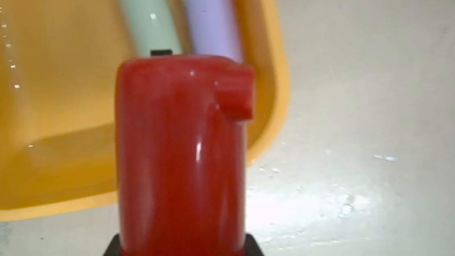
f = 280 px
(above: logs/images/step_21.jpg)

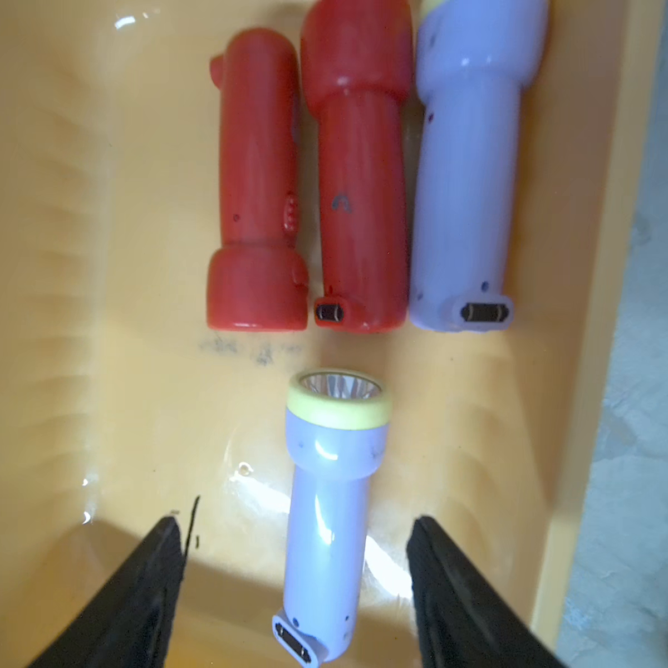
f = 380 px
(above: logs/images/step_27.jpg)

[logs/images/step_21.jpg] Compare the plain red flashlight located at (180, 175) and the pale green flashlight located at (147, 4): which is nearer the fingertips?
plain red flashlight

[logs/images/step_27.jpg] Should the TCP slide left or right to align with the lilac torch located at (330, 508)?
right

